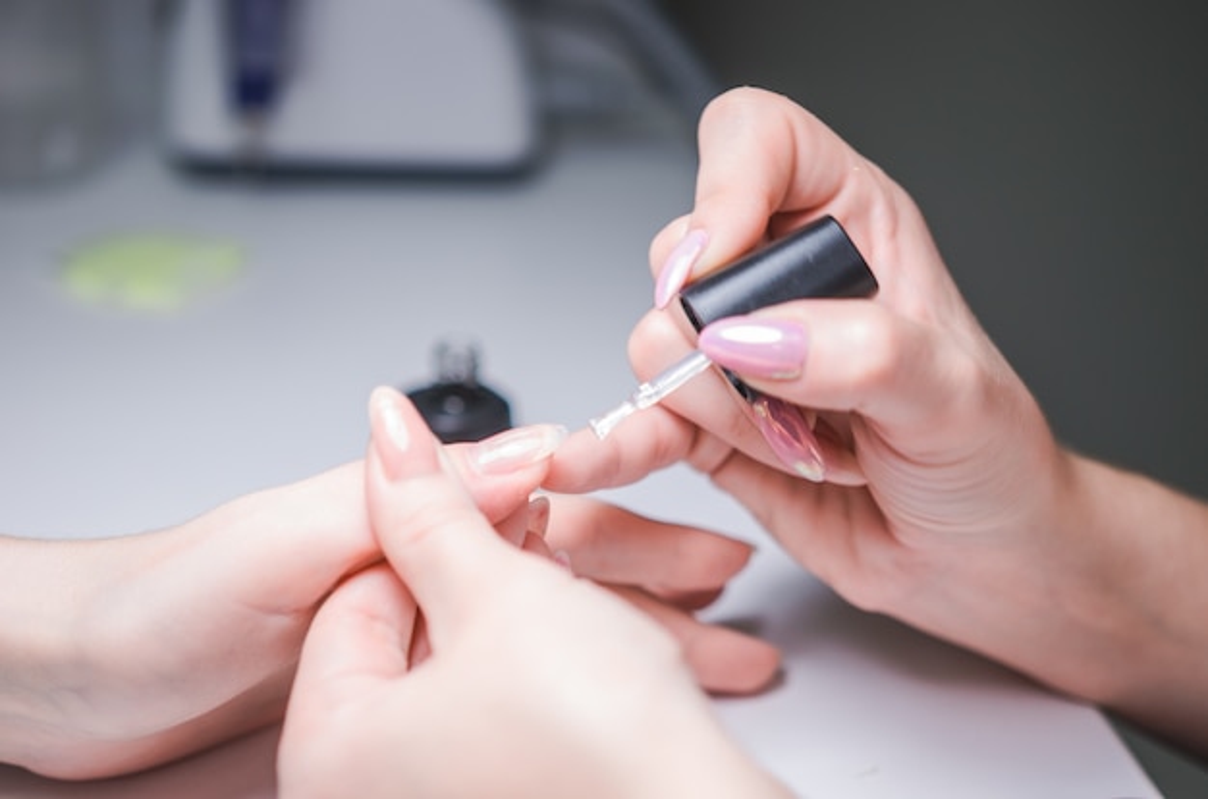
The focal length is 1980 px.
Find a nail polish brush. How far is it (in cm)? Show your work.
Position in the image: (747, 294)
Edges: (593, 421), (844, 236)
Apparent span = √((844 − 593)² + (421 − 236)²) = 312 px
True span ≈ 5.0 cm
Distance = focal length × true span / apparent span = 1980 × 5.0 / 312 = 31.7 cm
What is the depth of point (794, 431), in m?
0.333
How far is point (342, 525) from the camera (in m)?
0.311
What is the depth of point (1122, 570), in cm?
36.0
